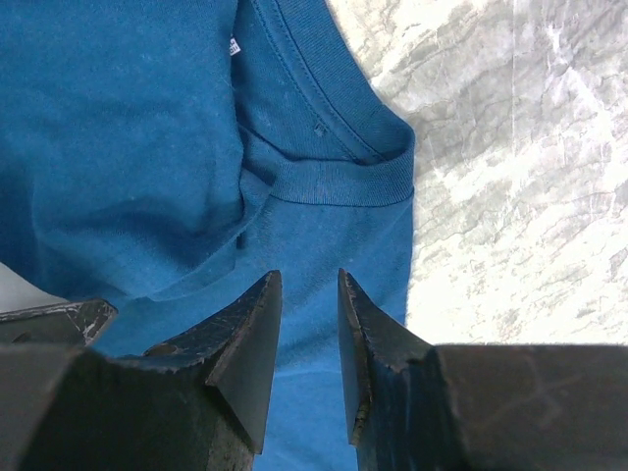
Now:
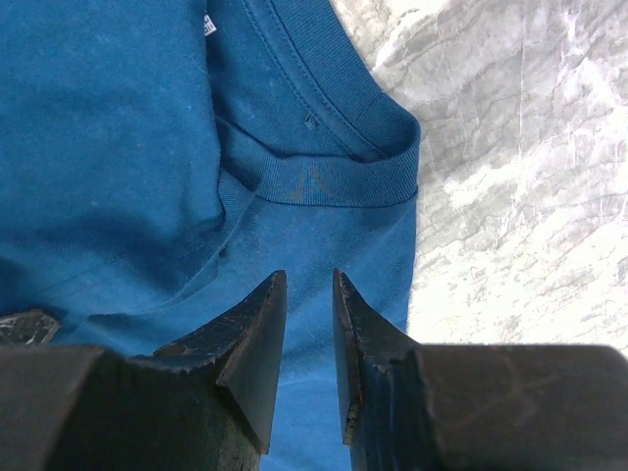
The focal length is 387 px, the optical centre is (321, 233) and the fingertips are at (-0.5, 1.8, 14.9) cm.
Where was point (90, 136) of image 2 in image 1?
[131, 139]
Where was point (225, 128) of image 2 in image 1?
[245, 134]
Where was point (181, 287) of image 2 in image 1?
[201, 276]
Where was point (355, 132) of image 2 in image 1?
[358, 139]
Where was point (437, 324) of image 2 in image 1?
[438, 315]
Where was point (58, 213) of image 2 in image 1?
[103, 205]
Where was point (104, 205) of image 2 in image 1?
[140, 200]
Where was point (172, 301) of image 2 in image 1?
[193, 288]
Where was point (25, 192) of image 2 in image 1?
[77, 188]
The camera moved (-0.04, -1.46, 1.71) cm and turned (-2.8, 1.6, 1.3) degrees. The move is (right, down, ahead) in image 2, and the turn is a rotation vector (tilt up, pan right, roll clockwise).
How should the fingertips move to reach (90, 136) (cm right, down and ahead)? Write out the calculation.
In image 1: (131, 139)
Lens distortion: small
Corrected for the turn = (131, 139) rotated by (2.8, -1.6, -1.3) degrees = (112, 122)
Disparity in x = 112 − 90 = 22 px
Pixels from centre = 112 − 321 = -209 px
Depth = (focal length × move right − pixels from centre × move ahead) ÷ disparity = (387 × (-0.04) − (-209) × 1.71) ÷ 22 = (-15.48 − (-357.39)) ÷ 22 = 341.91 ÷ 22 = 15.5 cm
Right of the camera = (x − centre x) × depth ÷ focal length = (90 − 321) × 15.5 ÷ 387 = -9.3 cm
Down from the camera = (y − centre y) × depth ÷ focal length = (136 − 233) × 15.5 ÷ 387 = -3.9 cm
From the fingertips = (right, down, depth) − fingertips = (-9.3, -3.9, 15.5) − (-0.5, 1.8, 14.9) = (-8.8, -5.7, 0.6) cm
Would closing now pinch that exact spot? no
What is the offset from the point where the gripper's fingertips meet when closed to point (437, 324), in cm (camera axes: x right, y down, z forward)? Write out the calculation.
In image 1: (438, 315)
Lens distortion: small
Corrected for the turn = (438, 315) rotated by (2.8, -1.6, -1.3) degrees = (427, 292)
Disparity in y = 292 − 324 = -32 px
Pixels from centre = 292 − 233 = 59 px
Depth = (focal length × move down − pixels from centre × move ahead) ÷ disparity = (387 × (-1.46) − 59 × 1.71) ÷ (-32) = (-565.02 − 100.89) ÷ (-32) = -665.91 ÷ (-32) = 20.8 cm
Right of the camera = (x − centre x) × depth ÷ focal length = (437 − 321) × 20.8 ÷ 387 = 6.2 cm
Down from the camera = (y − centre y) × depth ÷ focal length = (324 − 233) × 20.8 ÷ 387 = 4.9 cm
From the fingertips = (right, down, depth) − fingertips = (6.2, 4.9, 20.8) − (-0.5, 1.8, 14.9) = (6.7, 3.1, 5.9) cm
Would closing now pinch that exact spot? no
